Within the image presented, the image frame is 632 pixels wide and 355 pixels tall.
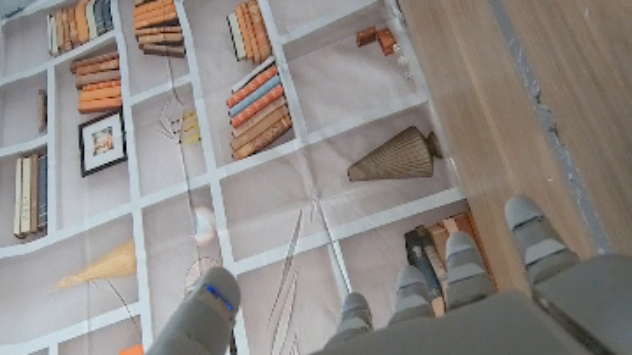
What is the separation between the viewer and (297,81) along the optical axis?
2.177ft

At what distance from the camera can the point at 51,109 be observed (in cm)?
78.9

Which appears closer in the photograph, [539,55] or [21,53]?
[539,55]

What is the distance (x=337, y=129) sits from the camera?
611mm

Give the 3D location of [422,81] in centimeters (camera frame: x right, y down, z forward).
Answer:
(16.0, -13.0, 60.7)

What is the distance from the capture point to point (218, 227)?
0.59 meters

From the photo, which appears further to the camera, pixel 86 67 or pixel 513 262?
pixel 86 67

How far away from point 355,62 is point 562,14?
1.405 ft

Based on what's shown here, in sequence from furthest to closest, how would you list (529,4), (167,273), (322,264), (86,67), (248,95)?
(86,67), (248,95), (167,273), (322,264), (529,4)

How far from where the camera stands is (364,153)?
585 millimetres

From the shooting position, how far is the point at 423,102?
59.4cm

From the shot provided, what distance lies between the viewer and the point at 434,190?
54.3 centimetres

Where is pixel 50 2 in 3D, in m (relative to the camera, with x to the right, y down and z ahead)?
(-0.604, -0.359, 0.928)

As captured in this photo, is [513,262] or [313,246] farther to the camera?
[313,246]

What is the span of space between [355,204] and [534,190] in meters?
0.27

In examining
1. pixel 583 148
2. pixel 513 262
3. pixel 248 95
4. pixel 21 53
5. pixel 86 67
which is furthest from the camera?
pixel 21 53

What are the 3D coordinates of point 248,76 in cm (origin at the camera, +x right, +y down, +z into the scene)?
(-11.6, -15.7, 69.2)

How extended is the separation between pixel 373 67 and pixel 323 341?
1.281ft

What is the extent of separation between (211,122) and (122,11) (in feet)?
1.19

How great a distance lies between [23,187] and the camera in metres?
0.73

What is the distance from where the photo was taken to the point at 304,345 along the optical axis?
0.50m

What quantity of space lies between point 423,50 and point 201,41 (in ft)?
1.36

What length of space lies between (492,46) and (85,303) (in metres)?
0.64
